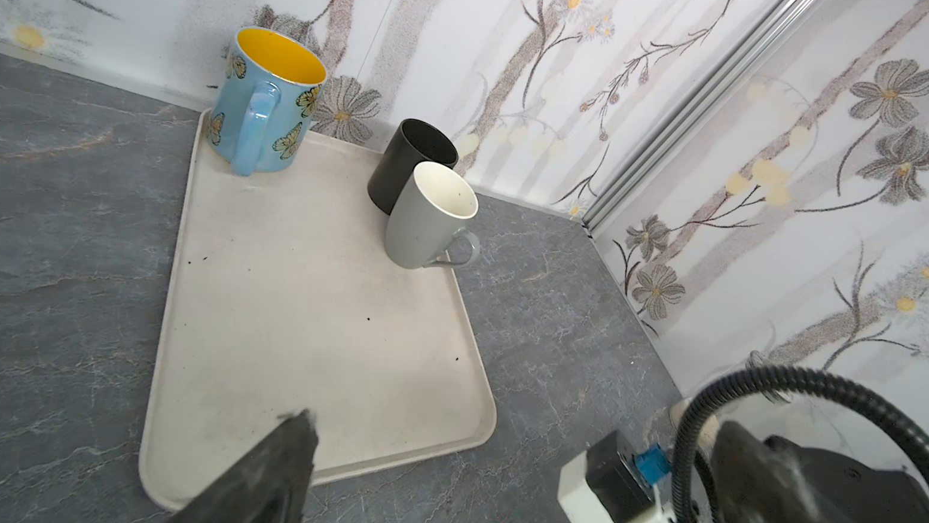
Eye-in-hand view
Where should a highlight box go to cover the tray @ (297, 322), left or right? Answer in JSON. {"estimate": "left"}
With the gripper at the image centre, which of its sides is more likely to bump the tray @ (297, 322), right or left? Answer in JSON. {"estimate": "left"}
